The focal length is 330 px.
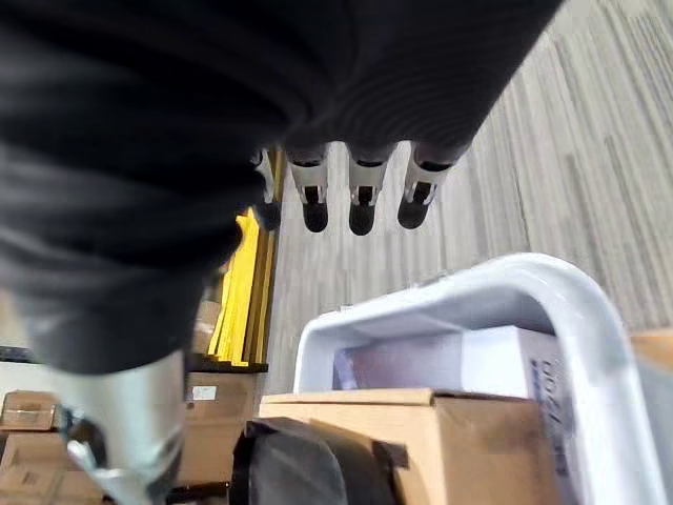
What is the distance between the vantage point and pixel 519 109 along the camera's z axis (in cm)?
81.9

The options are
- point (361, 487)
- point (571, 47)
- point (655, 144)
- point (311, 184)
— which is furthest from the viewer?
point (571, 47)

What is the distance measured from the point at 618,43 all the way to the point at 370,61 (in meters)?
0.91

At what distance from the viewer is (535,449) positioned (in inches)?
9.00

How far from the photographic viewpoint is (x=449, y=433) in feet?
0.66

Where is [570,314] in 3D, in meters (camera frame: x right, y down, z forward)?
(0.156, 0.028, 0.208)

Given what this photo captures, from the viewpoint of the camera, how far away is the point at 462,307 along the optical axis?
0.29 metres

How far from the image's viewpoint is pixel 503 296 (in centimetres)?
25.2

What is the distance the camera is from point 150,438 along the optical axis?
7.7 cm

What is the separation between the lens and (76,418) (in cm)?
6.8

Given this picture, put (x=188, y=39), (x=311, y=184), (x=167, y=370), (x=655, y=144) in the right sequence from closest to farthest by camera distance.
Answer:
(x=188, y=39) → (x=167, y=370) → (x=311, y=184) → (x=655, y=144)

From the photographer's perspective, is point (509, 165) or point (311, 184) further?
point (509, 165)

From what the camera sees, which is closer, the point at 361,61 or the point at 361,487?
the point at 361,61

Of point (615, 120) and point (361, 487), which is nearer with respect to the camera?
point (361, 487)

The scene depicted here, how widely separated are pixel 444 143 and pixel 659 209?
720 millimetres

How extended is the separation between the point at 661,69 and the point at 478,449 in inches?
31.00

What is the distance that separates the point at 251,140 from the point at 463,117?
5.8 cm

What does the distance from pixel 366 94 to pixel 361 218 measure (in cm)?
9.8

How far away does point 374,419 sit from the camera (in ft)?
0.83

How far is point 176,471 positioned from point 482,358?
0.27 metres

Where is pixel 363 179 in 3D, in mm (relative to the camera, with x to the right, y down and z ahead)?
(18, -38, 139)

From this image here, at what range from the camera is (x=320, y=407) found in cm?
33.6

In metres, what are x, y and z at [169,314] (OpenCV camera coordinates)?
(-0.031, 0.009, 0.068)
